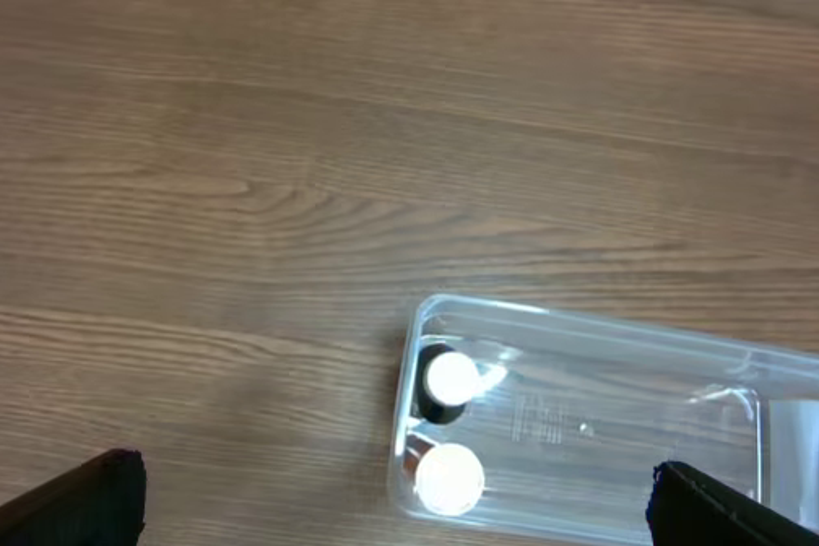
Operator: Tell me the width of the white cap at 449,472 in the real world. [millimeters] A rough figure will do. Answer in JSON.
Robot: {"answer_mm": 34}
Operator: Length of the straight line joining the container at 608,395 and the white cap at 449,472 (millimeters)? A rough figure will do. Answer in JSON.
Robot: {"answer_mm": 217}
